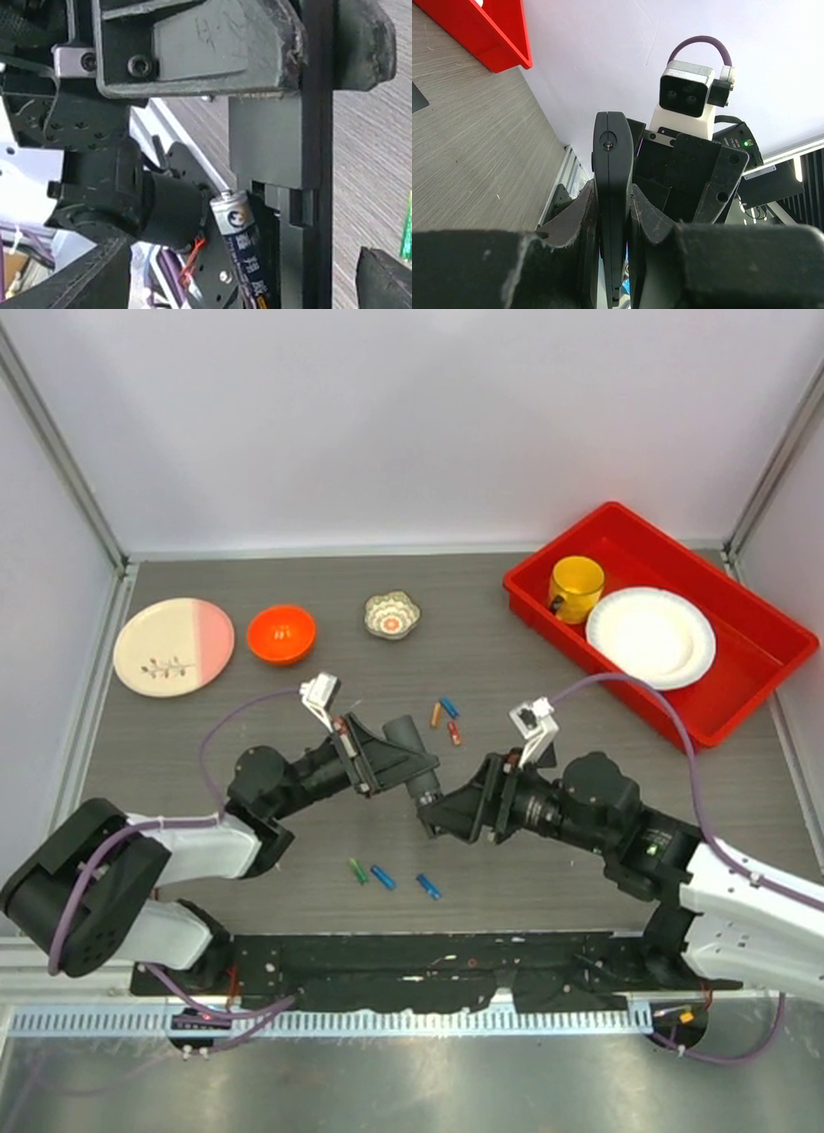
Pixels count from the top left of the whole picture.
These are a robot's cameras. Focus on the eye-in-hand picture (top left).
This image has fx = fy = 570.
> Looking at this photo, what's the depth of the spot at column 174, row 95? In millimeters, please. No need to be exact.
About 158 mm.
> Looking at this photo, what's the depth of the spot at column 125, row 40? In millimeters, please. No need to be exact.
About 175 mm.
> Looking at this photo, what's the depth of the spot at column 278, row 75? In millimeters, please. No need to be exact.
About 112 mm.
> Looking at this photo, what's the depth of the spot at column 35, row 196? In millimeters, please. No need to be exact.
About 420 mm.
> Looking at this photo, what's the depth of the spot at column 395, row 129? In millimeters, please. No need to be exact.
About 371 mm.
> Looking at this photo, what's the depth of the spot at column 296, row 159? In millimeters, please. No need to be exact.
About 127 mm.
